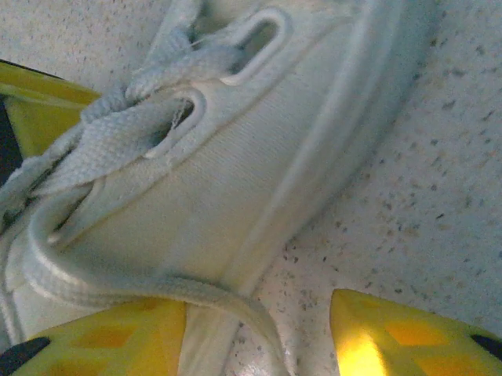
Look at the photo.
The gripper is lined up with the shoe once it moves 2.0 cm to the left and 3.8 cm up.
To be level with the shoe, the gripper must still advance 1.1 cm.
